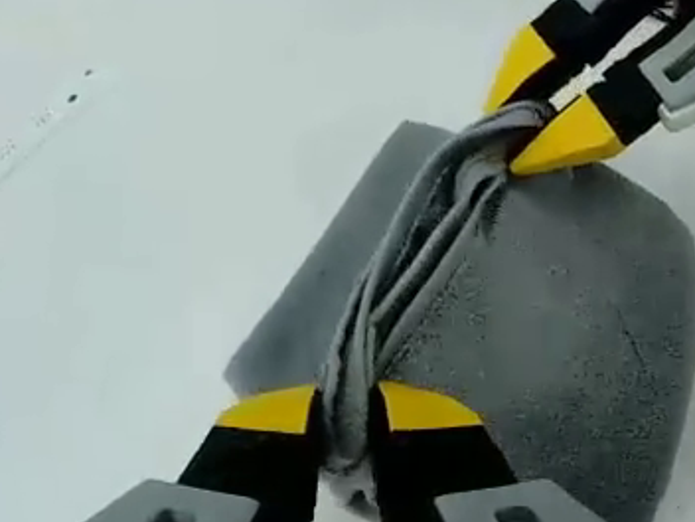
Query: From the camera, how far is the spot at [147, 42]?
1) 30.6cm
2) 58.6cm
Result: 1
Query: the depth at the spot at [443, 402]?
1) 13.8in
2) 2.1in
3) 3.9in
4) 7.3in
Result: 3
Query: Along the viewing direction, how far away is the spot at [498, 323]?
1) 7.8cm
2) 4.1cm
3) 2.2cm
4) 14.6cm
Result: 4
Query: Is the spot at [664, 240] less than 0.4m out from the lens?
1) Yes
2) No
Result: 1
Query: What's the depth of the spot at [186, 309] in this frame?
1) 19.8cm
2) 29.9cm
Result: 1
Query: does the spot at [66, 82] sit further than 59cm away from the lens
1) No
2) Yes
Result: 1
